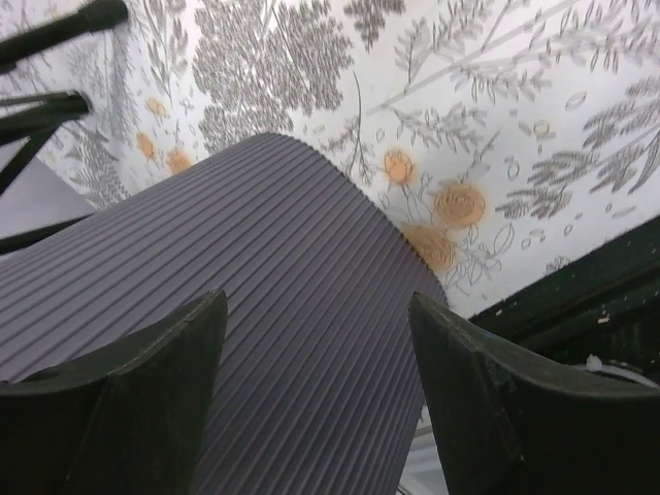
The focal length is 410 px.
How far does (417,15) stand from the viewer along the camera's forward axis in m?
0.18

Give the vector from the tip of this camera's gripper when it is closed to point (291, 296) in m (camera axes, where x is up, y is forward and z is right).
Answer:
(-0.003, 0.038, -0.013)

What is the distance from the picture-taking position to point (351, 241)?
22.4 centimetres

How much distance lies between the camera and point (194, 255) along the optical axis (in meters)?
0.17

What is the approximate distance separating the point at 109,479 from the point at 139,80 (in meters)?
0.29

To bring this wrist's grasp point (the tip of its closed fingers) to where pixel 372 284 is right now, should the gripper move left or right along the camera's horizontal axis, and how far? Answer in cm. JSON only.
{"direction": "right", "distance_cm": 2.9}

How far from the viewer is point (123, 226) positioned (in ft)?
0.57

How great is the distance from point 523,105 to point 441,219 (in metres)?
0.07

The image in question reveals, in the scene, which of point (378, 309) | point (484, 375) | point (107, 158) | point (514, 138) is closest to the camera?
point (484, 375)

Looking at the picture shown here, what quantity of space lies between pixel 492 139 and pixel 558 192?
40 millimetres

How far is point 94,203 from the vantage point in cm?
44.3

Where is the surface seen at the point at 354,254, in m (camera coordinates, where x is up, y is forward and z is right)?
(-0.002, 0.221, 0.018)

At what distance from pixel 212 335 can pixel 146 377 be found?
0.165ft

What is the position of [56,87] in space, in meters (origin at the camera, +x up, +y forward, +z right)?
(0.144, 0.351, -0.234)

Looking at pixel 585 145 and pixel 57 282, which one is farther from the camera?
pixel 585 145

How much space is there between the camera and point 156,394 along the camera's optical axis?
8.8 centimetres

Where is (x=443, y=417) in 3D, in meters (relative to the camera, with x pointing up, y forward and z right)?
(-0.045, 0.110, 0.033)

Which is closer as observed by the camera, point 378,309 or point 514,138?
point 514,138

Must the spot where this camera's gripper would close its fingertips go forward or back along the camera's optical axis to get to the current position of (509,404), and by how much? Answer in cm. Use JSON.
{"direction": "back", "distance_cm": 7.7}

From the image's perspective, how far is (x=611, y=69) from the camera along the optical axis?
0.509 feet

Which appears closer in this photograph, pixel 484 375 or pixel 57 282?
pixel 484 375

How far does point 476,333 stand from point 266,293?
0.333ft

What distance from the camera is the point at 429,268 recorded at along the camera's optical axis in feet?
0.85

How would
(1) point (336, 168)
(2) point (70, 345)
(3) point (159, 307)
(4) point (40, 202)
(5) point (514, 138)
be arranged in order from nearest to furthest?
(2) point (70, 345) → (3) point (159, 307) → (5) point (514, 138) → (1) point (336, 168) → (4) point (40, 202)

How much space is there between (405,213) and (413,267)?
0.03 m

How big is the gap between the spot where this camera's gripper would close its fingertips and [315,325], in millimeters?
40

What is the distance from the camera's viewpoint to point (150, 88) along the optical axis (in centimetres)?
29.1
